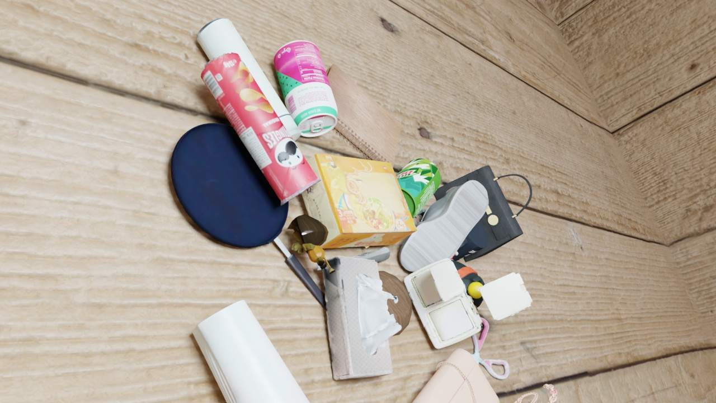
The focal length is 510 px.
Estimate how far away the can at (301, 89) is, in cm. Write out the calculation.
Opposite edges: (291, 42), (321, 135)
True size across the line of sight ≈ 18.1 cm
Size in pixels = √((321 − 291)² + (135 − 42)²) = 98 px
Distance = focal length × true size / size in pixels = 510 × 18.1 / 98 = 94.2 cm
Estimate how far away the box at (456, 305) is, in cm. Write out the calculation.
Opposite edges: (419, 319), (519, 273)
True size across the line of sight ≈ 18.7 cm
Size in pixels = √((519 − 419)² + (319 − 273)²) = 110 px
Distance = focal length × true size / size in pixels = 510 × 18.7 / 110 = 86.7 cm
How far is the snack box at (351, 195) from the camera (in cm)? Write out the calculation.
Opposite edges: (302, 200), (405, 200)
True size across the line of sight ≈ 17.9 cm
Size in pixels = 405 − 302 = 103 px
Distance = focal length × true size / size in pixels = 510 × 17.9 / 103 = 88.6 cm
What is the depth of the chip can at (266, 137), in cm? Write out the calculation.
Opposite edges: (215, 58), (301, 193)
True size across the line of sight ≈ 24.4 cm
Size in pixels = √((301 − 215)² + (193 − 58)²) = 160 px
Distance = focal length × true size / size in pixels = 510 × 24.4 / 160 = 77.8 cm
